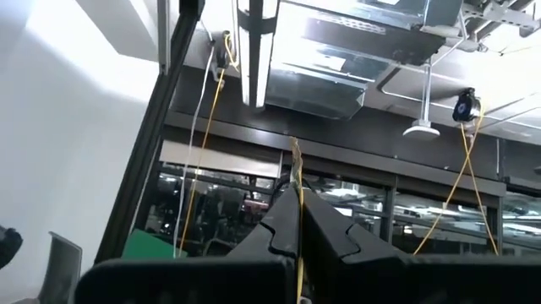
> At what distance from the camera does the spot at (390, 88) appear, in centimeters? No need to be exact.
about 343 cm
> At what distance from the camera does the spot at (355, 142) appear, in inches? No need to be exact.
about 149 in
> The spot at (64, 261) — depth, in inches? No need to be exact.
about 65 in
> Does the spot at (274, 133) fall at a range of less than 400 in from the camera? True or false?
true
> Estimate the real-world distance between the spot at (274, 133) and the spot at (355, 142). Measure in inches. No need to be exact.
about 45 in
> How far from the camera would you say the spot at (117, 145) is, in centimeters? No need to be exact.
about 334 cm
